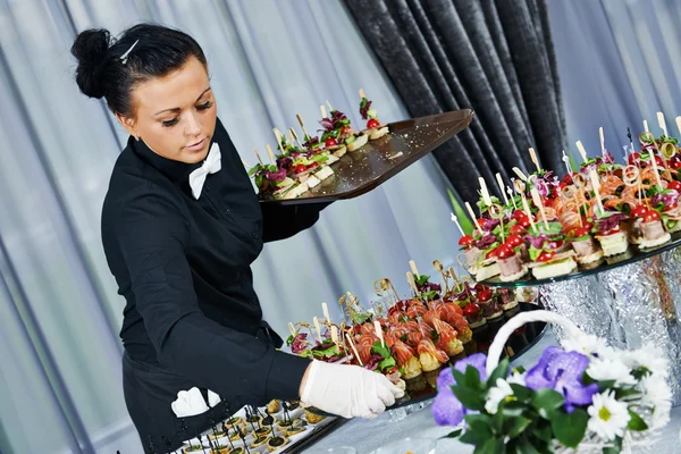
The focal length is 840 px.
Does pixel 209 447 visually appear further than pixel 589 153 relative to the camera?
No

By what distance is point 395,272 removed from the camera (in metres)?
5.16

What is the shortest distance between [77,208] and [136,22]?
104cm

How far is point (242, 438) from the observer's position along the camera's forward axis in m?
2.13

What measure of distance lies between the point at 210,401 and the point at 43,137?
7.99 feet

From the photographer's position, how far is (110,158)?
4270 mm

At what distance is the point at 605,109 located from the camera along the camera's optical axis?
18.9 ft

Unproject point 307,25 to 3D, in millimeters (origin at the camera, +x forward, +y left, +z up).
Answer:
(4797, 191, 1147)

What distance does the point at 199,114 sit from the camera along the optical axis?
2002mm

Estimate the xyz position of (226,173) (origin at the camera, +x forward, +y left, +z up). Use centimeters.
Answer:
(240, 32, 15)

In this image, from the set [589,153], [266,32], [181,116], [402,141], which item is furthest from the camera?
[589,153]

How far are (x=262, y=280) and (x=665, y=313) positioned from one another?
3.18m

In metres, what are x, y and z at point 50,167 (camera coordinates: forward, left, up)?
(4.09, 1.41, 0.29)

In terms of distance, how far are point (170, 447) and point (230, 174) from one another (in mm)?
775

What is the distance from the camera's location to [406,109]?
4848 mm

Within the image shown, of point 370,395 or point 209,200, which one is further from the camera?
point 209,200

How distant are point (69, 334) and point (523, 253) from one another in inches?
113

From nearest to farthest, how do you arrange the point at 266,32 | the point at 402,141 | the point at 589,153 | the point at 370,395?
the point at 370,395
the point at 402,141
the point at 266,32
the point at 589,153

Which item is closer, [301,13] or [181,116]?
[181,116]

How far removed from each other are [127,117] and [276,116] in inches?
107

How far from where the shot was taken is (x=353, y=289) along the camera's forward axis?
4969mm

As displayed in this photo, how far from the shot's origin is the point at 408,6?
15.4 feet

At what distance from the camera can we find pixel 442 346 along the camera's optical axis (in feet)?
7.00
